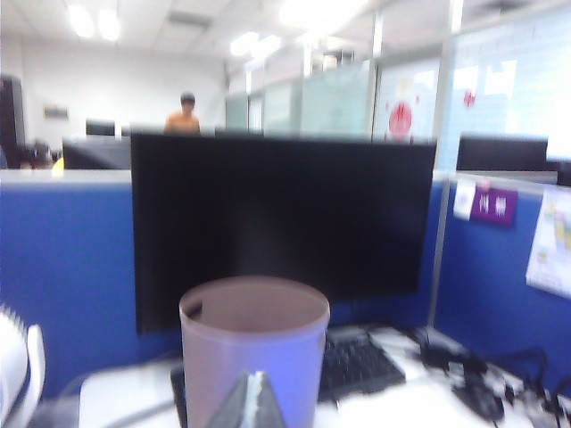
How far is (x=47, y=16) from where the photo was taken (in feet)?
17.677

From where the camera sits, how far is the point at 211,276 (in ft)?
2.411

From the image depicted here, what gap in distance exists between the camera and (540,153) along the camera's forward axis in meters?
1.554

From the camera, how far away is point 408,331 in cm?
108.3

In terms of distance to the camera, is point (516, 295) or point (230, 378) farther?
point (516, 295)

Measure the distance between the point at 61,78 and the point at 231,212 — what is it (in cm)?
633.3

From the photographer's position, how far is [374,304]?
1.108m

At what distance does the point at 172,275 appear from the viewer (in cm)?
70.6

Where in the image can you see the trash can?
(255, 348)

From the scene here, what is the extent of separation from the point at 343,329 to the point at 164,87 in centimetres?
610.3

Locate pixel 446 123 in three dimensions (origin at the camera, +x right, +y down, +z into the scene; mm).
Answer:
(830, -496, 2200)

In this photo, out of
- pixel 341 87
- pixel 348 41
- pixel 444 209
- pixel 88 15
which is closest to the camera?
pixel 444 209

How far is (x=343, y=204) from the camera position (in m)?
0.819

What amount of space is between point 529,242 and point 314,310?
603 mm

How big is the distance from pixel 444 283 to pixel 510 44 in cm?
130.4

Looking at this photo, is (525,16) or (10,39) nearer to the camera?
(525,16)

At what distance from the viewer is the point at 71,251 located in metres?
0.773

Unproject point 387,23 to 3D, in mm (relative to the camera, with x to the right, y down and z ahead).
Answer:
(815, -1653, 3511)
